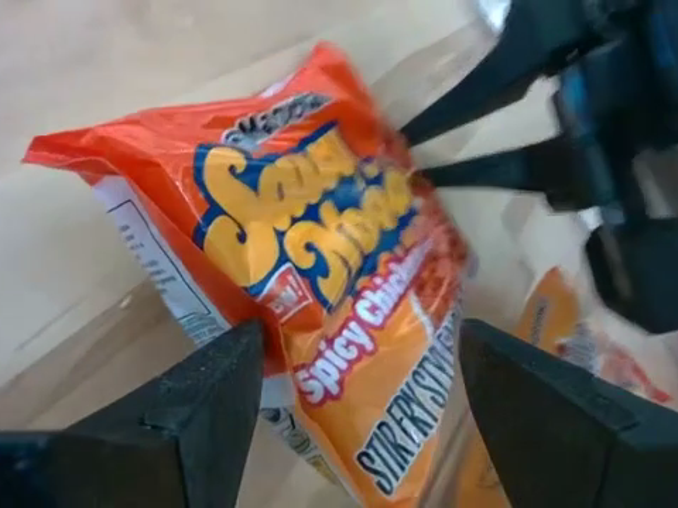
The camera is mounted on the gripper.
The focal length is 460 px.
Reading the photo row by row from the bottom, which of the red-orange Spicy Chicken packet located at (284, 230) or the orange Maruchan noodle packet located at (554, 326) would you reach first? -> the orange Maruchan noodle packet
First claim: the orange Maruchan noodle packet located at (554, 326) is not nearer the camera than the red-orange Spicy Chicken packet located at (284, 230). Second claim: the red-orange Spicy Chicken packet located at (284, 230) is not nearer the camera than the orange Maruchan noodle packet located at (554, 326). Which is accurate, the first claim or the second claim? -> the first claim
To separate the orange Maruchan noodle packet located at (554, 326) from the red-orange Spicy Chicken packet located at (284, 230) by inserting the gripper between them, on which side of the red-orange Spicy Chicken packet located at (284, 230) does it enter in the image, left or right? -> right
Dragging a cursor across the photo from the right edge to the left edge, which would it pass first, the orange Maruchan noodle packet located at (554, 326) or the red-orange Spicy Chicken packet located at (284, 230)? -> the orange Maruchan noodle packet
